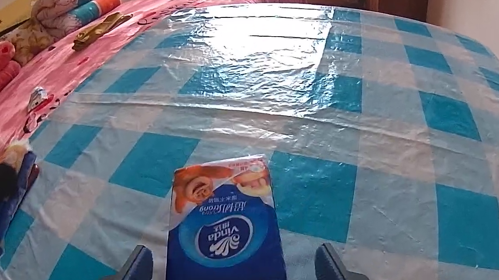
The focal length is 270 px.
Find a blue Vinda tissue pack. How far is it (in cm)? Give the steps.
Location: (223, 246)
Edge pixels: (167, 239), (278, 225)
Apparent size = √((278 - 167)² + (239 - 225)²) = 112 px
Real size ≈ 5.1 cm
Depth = focal length · real size / apparent size = 270 · 5.1 / 112 = 12.3 cm
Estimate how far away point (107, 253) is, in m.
0.15
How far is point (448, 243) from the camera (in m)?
0.12
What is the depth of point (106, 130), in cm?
23.5
